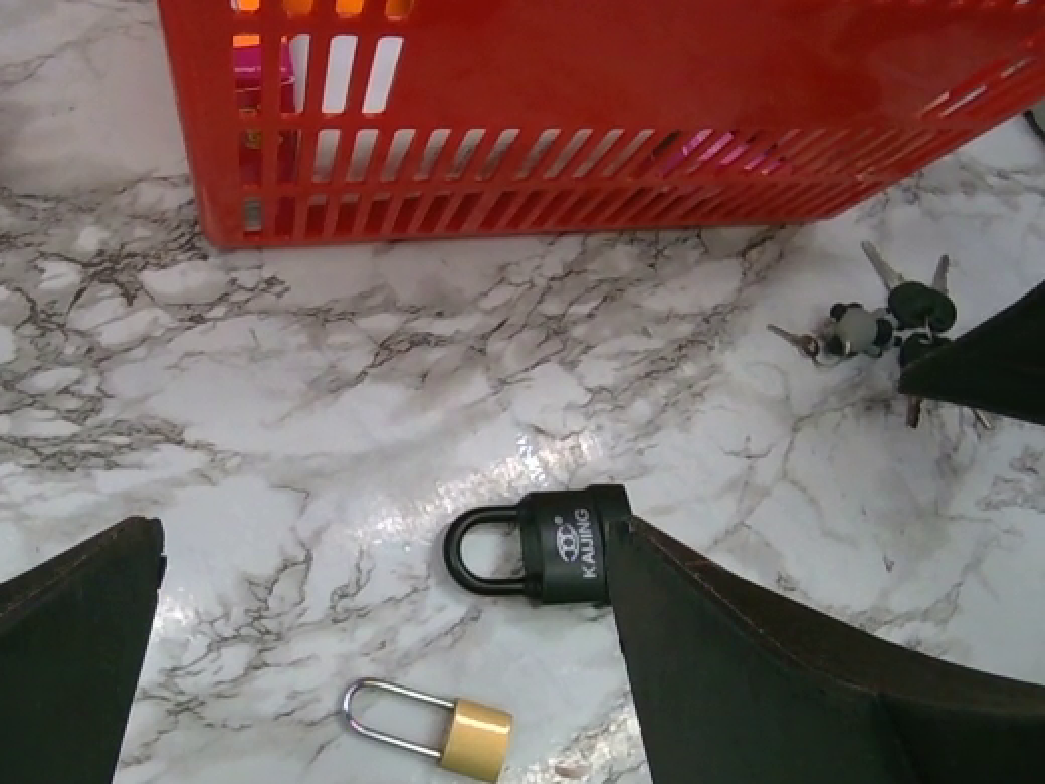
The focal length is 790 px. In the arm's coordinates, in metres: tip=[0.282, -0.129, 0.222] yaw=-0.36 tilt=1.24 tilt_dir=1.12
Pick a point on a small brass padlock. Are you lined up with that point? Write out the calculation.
Small brass padlock: at (475, 748)
Spot straight below the gripper: (284, 641)
Error right in the image ≈ 0.081 m
Error up in the image ≈ -0.043 m
Image right, in the arm's axes = (cos(yaw), sin(yaw)) = (cos(-0.36), sin(-0.36)) = (0.936, -0.352)
Image up, in the arm's axes = (-sin(yaw), cos(yaw)) = (0.352, 0.936)
Move = error right · image right + error up · image up = 0.081 · (0.936, -0.352) + (-0.043) · (0.352, 0.936) = (0.061, -0.069) m
New position = tip + move = (0.282, -0.129) + (0.061, -0.069) = (0.343, -0.198) m
Length of the move = √(0.061² + (-0.069)²) = 0.092 m
Lined up (within 0.02 m)? 0.092 ≥ 0.02, so no
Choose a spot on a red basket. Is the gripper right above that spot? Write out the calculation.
Red basket: at (768, 83)
Spot straight below the gripper: (284, 641)
Error right in the image ≈ 0.168 m
Error up in the image ≈ 0.206 m
Image right, in the arm's axes = (cos(yaw), sin(yaw)) = (cos(-0.36), sin(-0.36)) = (0.936, -0.352)
Image up, in the arm's axes = (-sin(yaw), cos(yaw)) = (0.352, 0.936)
Move = error right · image right + error up · image up = 0.168 · (0.936, -0.352) + 0.206 · (0.352, 0.936) = (0.230, 0.134) m
New position = tip + move = (0.282, -0.129) + (0.230, 0.134) = (0.512, 0.005) m
Length of the move = √(0.230² + 0.134²) = 0.266 m
Lined up (within 0.02 m)? 0.266 ≥ 0.02, so no
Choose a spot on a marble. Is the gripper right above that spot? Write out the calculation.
Marble: at (41, 374)
Spot straight below the gripper: (284, 641)
Error right in the image ≈ -0.113 m
Error up in the image ≈ 0.111 m
Image right, in the arm's axes = (cos(yaw), sin(yaw)) = (cos(-0.36), sin(-0.36)) = (0.936, -0.352)
Image up, in the arm's axes = (-sin(yaw), cos(yaw)) = (0.352, 0.936)
Move = error right · image right + error up · image up = -0.113 · (0.936, -0.352) + 0.111 · (0.352, 0.936) = (-0.067, 0.144) m
New position = tip + move = (0.282, -0.129) + (-0.067, 0.144) = (0.215, 0.015) m
Length of the move = √((-0.067)² + 0.144²) = 0.159 m
Lined up (within 0.02 m)? 0.159 ≥ 0.02, so no
